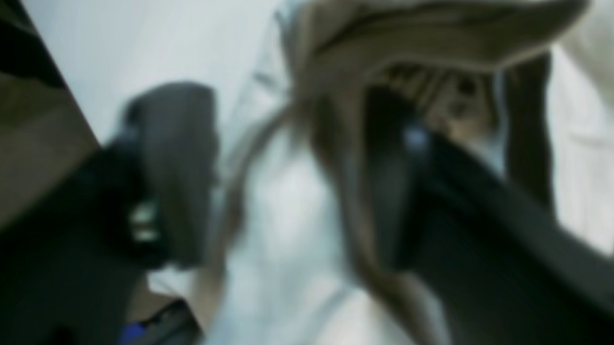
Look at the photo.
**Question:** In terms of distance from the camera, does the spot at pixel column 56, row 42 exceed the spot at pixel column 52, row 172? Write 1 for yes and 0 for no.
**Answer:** 0

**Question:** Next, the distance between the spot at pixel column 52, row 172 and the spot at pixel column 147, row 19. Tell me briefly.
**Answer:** About 1073 millimeters, straight-line.

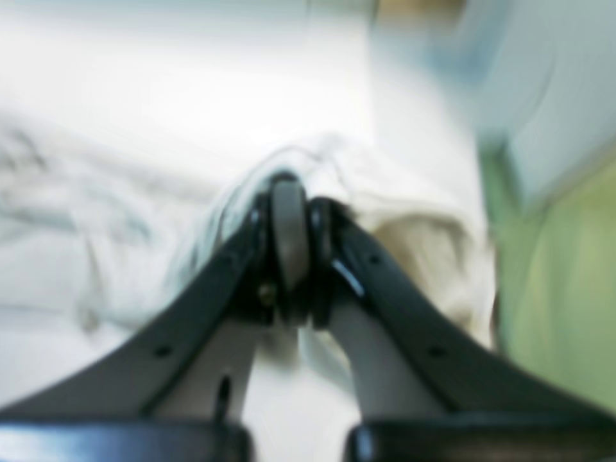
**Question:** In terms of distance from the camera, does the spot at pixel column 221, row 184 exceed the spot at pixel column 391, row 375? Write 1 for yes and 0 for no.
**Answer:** 1

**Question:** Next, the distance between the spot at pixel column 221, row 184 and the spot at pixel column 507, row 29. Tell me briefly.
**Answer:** About 405 millimeters, straight-line.

